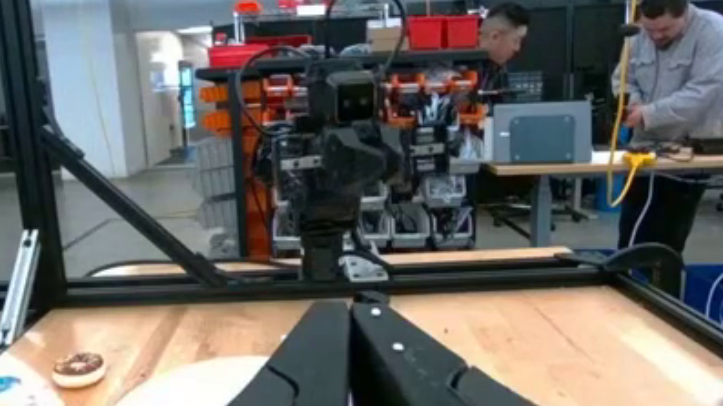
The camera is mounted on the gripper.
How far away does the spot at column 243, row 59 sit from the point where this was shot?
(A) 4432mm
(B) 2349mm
B

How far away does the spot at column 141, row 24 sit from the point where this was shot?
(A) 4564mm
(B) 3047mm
A

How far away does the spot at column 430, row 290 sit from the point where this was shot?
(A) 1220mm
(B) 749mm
B

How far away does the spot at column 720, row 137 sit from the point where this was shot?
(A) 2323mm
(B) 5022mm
A

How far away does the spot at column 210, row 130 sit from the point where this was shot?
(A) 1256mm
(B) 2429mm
B

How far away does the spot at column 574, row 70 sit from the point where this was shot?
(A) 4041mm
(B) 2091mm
A

